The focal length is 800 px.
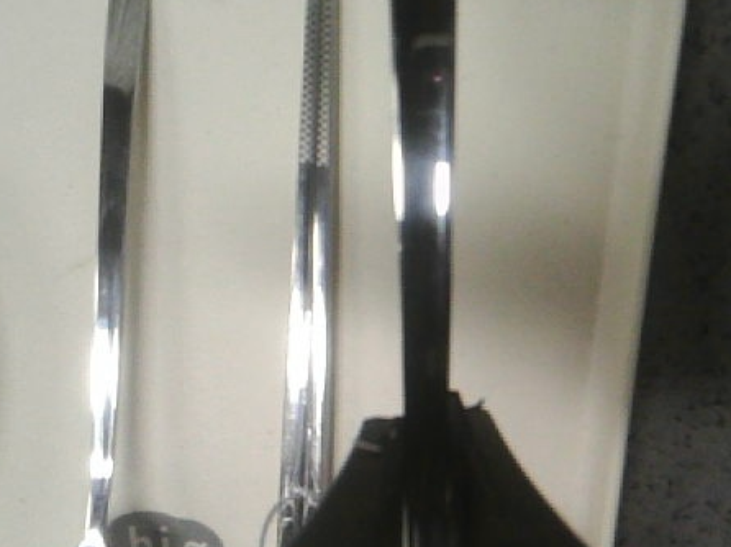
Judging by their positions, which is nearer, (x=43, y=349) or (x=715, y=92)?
(x=715, y=92)

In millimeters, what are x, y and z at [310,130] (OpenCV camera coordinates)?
(-13, -35, 195)

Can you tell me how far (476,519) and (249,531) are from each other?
14.2cm

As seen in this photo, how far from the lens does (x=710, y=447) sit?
193 mm

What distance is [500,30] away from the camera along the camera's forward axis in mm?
185

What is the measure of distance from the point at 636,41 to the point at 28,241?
0.157 m

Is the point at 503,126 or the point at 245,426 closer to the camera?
the point at 503,126

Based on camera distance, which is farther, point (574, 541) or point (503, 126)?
point (503, 126)

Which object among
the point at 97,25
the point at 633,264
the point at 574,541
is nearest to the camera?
the point at 574,541

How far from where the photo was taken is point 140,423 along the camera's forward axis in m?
0.217

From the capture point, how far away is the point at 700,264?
0.187 meters

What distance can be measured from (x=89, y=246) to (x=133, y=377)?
0.036 metres

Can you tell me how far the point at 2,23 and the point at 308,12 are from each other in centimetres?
7.7

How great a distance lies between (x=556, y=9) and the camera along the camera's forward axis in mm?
182

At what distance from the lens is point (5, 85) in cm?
20.8

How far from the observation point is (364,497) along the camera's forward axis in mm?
90

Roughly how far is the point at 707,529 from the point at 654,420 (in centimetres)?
3.0

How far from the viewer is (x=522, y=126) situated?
0.615ft

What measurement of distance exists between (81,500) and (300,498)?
6.0cm

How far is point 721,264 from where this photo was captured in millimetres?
186

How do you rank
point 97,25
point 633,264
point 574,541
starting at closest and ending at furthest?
point 574,541 → point 633,264 → point 97,25

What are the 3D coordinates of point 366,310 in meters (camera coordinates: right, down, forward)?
(0.000, 0.009, 0.201)

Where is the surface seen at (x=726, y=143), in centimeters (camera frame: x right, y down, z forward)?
(8.3, -3.0, 18.2)
